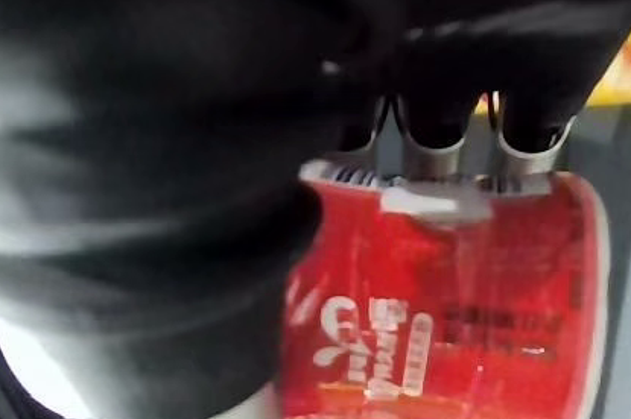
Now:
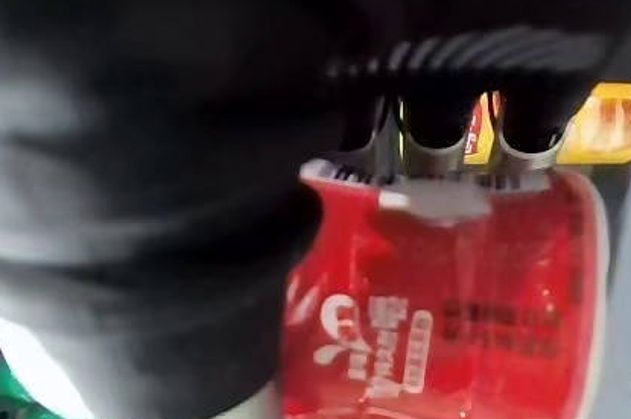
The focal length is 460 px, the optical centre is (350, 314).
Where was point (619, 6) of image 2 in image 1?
on the gripper
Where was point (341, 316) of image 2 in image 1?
moved
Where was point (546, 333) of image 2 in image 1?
moved
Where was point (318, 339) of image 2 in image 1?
moved
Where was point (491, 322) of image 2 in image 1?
moved
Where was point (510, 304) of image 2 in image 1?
moved
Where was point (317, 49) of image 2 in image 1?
on the gripper
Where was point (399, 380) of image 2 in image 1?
moved
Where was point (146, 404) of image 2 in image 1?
on the gripper
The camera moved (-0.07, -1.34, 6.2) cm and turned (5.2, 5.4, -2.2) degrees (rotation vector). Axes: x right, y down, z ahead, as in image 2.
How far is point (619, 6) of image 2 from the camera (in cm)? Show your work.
Match in image 1: it moves with the camera, so can't triangulate
Estimated depth ≈ 6.7 cm
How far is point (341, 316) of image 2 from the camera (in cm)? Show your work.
Match in image 1: it moved, so can't triangulate
Estimated depth ≈ 9.3 cm
